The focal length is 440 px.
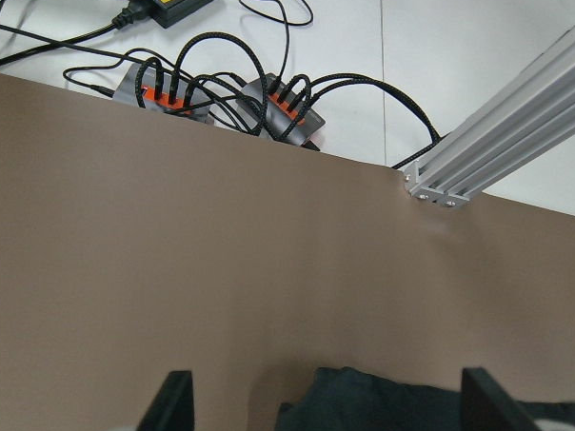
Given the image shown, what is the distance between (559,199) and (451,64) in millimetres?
260

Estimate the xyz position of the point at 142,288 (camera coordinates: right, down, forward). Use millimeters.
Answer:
(-110, 55, 336)

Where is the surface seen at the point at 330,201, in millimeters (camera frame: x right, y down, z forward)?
(41, -14, 423)

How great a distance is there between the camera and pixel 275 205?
40.2 cm

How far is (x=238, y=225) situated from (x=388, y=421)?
20.1 cm

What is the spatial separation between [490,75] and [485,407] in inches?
27.89

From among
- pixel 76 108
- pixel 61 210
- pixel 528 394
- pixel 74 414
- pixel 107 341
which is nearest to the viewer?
pixel 74 414

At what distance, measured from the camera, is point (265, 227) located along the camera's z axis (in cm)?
39.0

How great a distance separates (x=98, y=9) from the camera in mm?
518

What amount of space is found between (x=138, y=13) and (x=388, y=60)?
0.348m

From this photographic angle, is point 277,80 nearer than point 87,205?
No

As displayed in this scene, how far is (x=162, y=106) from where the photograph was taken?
18.02 inches

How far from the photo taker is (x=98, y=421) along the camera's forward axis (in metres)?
0.289

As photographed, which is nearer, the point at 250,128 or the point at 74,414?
the point at 74,414

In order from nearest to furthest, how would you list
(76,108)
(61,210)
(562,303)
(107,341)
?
(107,341) → (61,210) → (76,108) → (562,303)

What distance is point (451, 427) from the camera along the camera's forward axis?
369 mm

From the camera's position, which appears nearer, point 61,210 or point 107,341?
point 107,341

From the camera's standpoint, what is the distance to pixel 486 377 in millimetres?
135

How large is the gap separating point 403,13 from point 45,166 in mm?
592

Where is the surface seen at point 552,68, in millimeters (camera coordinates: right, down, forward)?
(183, -101, 304)

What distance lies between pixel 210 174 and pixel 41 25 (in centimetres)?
27.9

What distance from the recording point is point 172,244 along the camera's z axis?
35.7 cm

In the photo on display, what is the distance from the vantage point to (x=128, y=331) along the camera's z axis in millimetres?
320
